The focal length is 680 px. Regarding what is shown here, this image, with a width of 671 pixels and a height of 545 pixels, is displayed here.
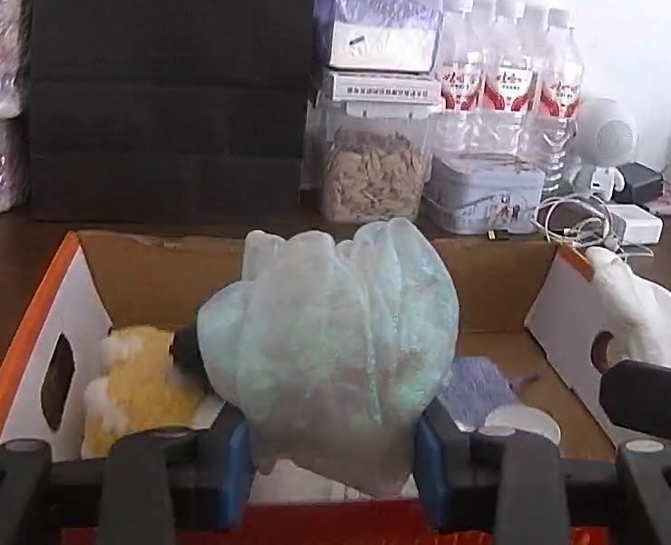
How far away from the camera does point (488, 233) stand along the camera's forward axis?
66.0 cm

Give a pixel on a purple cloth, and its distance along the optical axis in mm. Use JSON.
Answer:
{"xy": [478, 384], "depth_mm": 396}

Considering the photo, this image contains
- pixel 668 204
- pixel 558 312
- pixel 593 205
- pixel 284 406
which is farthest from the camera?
pixel 668 204

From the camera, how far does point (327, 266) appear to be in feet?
0.439

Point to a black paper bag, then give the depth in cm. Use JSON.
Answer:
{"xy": [173, 39], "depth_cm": 55.8}

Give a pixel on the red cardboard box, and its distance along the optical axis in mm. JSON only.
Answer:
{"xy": [24, 384], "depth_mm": 270}

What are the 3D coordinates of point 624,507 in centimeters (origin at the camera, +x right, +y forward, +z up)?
(4.1, 8.6, -3.4)

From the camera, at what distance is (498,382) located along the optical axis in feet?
1.318

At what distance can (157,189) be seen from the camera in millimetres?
606

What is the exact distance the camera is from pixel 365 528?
0.228 meters

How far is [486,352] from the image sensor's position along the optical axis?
45.2cm

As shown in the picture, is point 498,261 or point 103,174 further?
point 103,174

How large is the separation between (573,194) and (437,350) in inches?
27.91

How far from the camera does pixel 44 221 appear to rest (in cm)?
59.5

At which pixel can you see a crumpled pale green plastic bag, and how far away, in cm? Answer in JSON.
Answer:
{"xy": [332, 348], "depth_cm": 12.5}

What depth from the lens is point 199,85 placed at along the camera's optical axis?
1.889 ft

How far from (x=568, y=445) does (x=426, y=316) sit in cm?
27.5

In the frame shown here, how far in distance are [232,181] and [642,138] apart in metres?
0.538

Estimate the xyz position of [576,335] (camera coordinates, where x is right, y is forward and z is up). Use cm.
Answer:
(15.6, 42.1, -4.2)

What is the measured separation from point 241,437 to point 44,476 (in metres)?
0.037

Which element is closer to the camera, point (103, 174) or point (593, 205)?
point (103, 174)
